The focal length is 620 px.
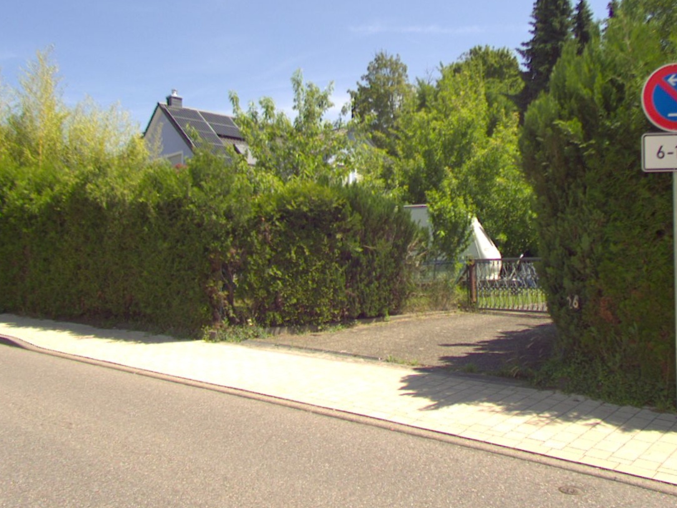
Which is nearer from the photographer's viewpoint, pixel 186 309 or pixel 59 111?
pixel 186 309

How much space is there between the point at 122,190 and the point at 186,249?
2194 millimetres

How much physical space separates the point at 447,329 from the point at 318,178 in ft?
13.3

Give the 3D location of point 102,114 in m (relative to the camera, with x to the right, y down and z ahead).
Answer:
(-7.05, -4.05, 18.47)

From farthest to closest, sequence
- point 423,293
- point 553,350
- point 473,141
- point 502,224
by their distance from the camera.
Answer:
point 473,141 → point 502,224 → point 423,293 → point 553,350

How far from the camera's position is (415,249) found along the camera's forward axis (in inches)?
472

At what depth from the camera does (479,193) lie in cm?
2038

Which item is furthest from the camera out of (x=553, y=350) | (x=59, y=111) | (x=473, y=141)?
(x=473, y=141)

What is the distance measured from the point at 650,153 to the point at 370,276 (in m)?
6.25

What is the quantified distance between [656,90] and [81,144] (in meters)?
16.2

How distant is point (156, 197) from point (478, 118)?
1491 centimetres

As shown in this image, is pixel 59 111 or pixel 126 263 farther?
pixel 59 111

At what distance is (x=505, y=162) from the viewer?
2356cm

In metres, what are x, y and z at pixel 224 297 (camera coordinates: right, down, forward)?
(-1.82, 0.68, 9.97)

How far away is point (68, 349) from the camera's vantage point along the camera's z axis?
9.99 metres

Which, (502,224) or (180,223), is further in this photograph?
(502,224)

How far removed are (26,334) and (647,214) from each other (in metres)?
10.5

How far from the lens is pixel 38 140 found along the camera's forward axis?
17242 millimetres

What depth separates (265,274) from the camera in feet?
33.5

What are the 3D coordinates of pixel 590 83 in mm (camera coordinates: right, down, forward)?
(2402, -1577, 5923)

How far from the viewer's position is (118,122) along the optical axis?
60.8 ft

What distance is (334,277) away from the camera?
10785 mm

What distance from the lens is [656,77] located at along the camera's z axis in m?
5.46
